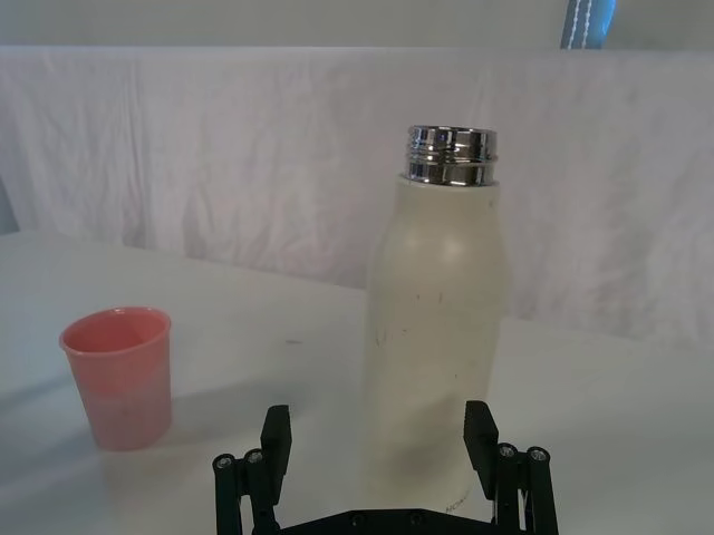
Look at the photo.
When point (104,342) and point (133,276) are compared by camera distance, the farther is point (133,276).
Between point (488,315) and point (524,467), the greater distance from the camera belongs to point (488,315).
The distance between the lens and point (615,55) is 47.9 centimeters.
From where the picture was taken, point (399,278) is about 19.0 centimeters away.
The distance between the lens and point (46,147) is 78.8 centimeters.
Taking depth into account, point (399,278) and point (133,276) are 53.1 centimeters apart.
